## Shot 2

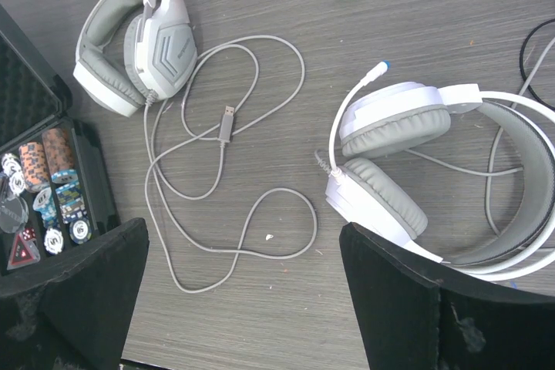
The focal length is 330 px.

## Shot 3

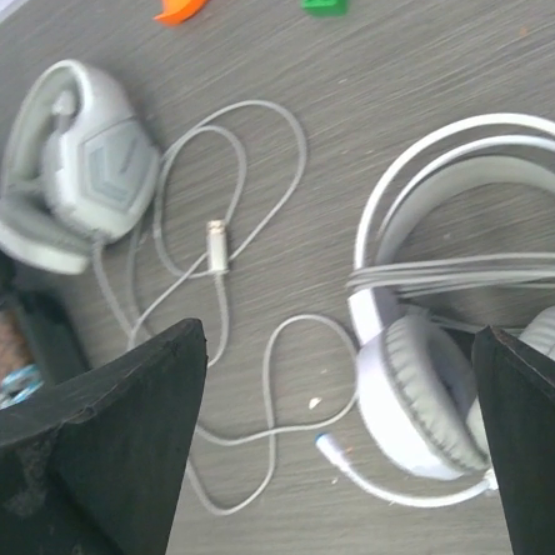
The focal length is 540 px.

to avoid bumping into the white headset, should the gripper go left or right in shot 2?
right
